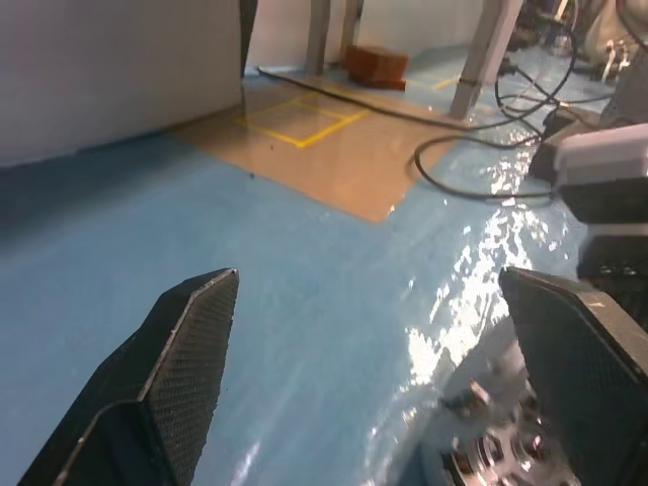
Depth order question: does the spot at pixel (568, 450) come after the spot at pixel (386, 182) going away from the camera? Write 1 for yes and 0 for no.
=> 0
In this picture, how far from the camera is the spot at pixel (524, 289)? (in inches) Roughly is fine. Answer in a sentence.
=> The spot at pixel (524, 289) lies at roughly 4 inches from the camera.
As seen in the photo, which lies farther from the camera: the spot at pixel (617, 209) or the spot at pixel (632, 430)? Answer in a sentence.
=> Out of the spot at pixel (617, 209) and the spot at pixel (632, 430), the one further from the camera is the spot at pixel (617, 209).
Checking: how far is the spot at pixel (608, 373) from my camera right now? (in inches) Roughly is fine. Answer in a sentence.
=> From the lens, the spot at pixel (608, 373) is about 3 inches away.
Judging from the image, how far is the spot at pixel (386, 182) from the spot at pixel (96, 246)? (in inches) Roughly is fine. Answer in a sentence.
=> The vector from the spot at pixel (386, 182) to the spot at pixel (96, 246) has a length of 12 inches.
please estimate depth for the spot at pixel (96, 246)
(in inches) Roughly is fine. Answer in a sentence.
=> Along the camera's viewing axis, the spot at pixel (96, 246) is 13 inches out.
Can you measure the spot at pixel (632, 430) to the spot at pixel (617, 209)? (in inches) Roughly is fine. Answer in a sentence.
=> The distance from the spot at pixel (632, 430) to the spot at pixel (617, 209) is 6 inches.
